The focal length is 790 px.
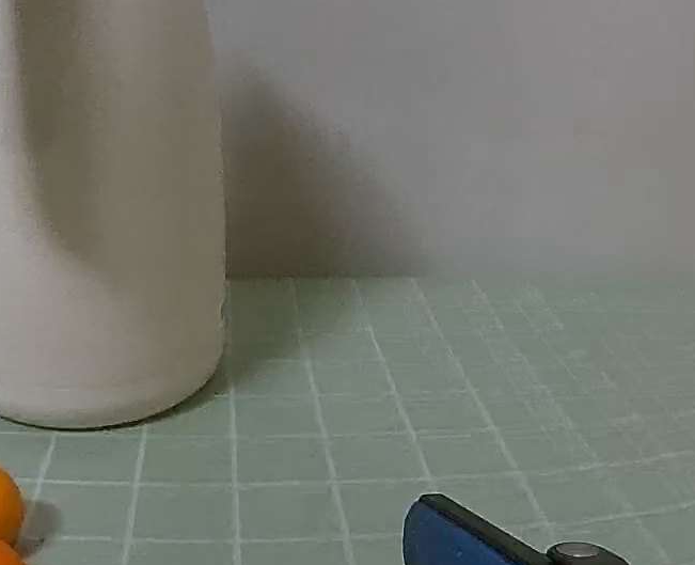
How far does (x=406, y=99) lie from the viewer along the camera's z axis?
480mm

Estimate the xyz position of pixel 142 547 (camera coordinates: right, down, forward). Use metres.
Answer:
(-0.065, 0.087, 0.243)

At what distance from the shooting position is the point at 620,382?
1.247ft

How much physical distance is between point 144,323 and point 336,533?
4.32 inches

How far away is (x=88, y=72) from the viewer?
0.26 metres

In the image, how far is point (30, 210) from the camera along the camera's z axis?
0.27 meters

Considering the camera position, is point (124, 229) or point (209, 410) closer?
point (124, 229)

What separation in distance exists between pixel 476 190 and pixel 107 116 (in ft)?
0.96

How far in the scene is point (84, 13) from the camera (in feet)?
0.82

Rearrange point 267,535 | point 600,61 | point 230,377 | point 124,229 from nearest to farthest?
point 267,535, point 124,229, point 230,377, point 600,61

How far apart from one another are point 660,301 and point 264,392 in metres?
0.28

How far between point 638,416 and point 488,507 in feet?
0.36

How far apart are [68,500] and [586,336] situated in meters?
0.29

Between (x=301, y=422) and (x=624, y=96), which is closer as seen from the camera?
(x=301, y=422)

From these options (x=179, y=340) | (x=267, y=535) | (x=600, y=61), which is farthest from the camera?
(x=600, y=61)

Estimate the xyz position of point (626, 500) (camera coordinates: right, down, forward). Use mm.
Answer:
(111, 81, 286)

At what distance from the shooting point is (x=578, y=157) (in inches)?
20.03

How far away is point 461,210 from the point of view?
50.8 cm

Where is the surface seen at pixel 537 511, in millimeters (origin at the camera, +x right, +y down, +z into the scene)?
(73, 82, 279)

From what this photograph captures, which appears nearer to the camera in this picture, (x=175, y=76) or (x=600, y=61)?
(x=175, y=76)

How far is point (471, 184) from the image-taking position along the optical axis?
0.50m

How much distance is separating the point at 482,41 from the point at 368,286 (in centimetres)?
16.8

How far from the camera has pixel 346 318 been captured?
1.416 ft
